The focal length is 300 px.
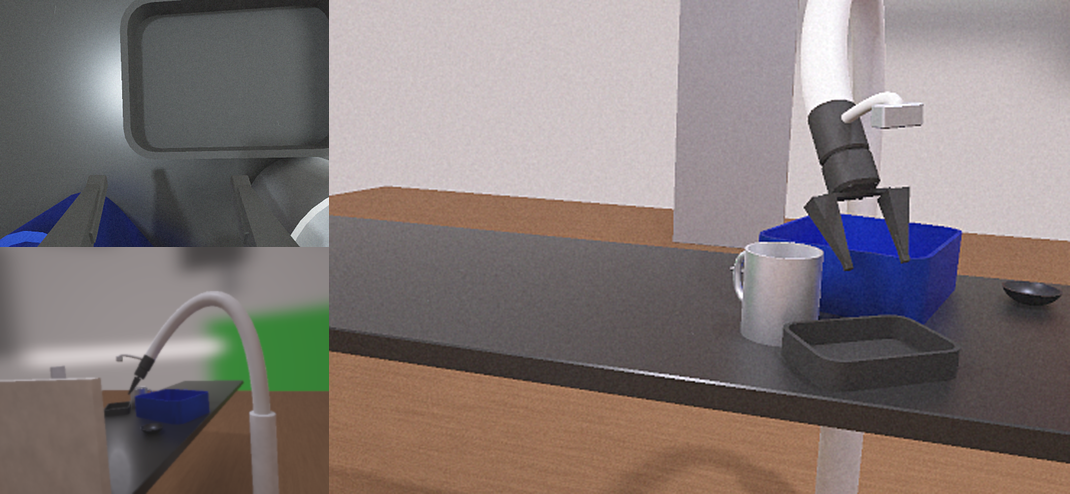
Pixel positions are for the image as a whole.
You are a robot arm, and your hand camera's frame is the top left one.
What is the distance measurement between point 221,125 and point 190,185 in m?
0.055

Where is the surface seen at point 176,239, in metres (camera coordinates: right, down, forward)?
(0.010, 0.095, 0.247)

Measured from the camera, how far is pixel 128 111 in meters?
0.218

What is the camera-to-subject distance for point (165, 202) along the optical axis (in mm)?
247

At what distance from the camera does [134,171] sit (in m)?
0.250

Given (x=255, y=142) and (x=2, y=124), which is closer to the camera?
(x=255, y=142)

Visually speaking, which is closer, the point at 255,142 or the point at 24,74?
the point at 255,142

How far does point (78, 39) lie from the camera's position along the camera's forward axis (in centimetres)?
25.2

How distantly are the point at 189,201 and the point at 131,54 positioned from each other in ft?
0.412

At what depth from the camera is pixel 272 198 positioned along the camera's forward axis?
184 mm

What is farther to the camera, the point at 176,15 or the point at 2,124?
the point at 2,124

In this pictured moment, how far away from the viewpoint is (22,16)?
0.842 ft

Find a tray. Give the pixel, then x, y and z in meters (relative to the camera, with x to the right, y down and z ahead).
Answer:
[226, 78], at (0.049, -0.035, 0.237)

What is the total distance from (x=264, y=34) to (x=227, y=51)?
31 millimetres

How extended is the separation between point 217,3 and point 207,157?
113 mm

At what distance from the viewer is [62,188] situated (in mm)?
256

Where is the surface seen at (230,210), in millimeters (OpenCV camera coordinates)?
(54, 70, 242)

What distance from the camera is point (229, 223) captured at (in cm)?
24.2
